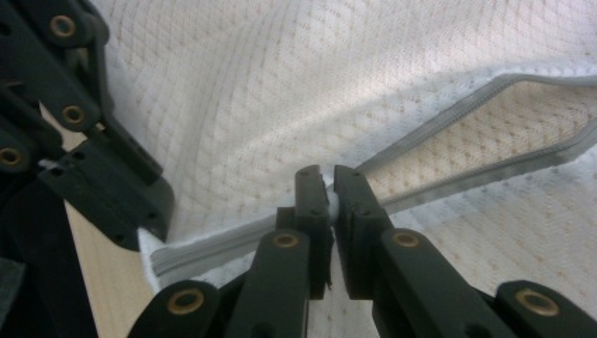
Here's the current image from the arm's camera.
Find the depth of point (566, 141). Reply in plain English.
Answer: Point (566, 141) lies at roughly 106mm from the camera.
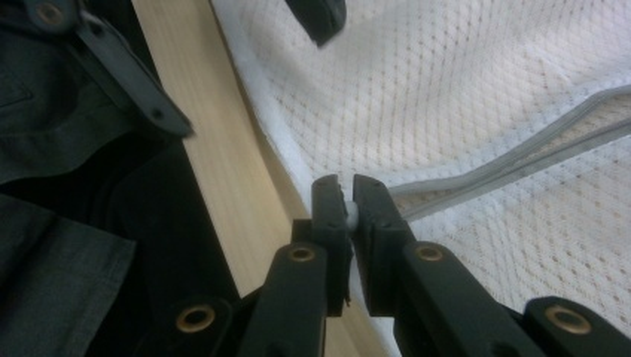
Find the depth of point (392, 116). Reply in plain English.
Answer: Point (392, 116) lies at roughly 162mm from the camera.
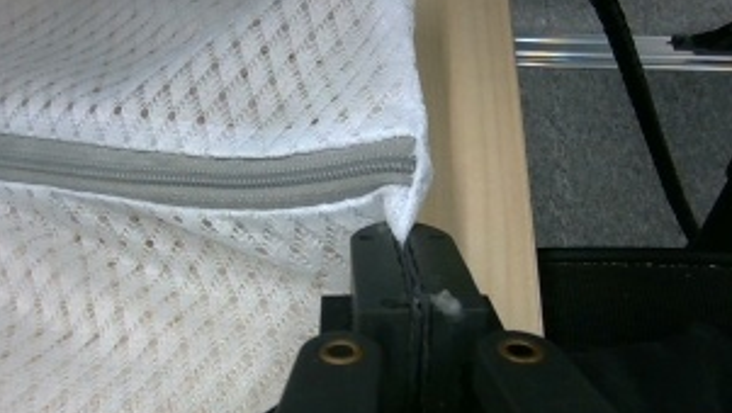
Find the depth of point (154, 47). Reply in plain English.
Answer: Point (154, 47) lies at roughly 174mm from the camera.
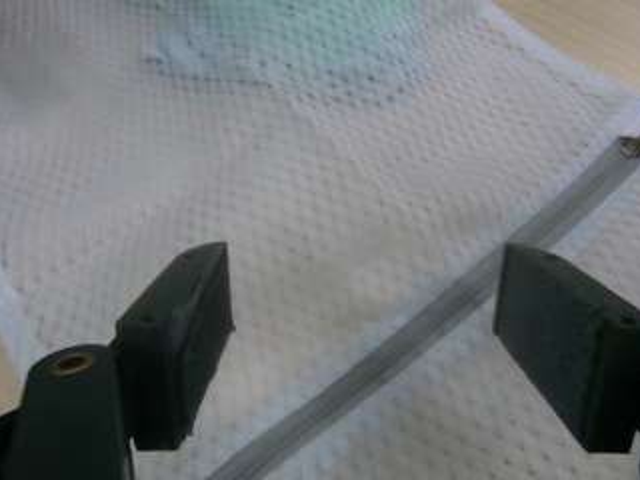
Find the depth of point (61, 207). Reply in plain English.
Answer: Point (61, 207) lies at roughly 195mm from the camera.
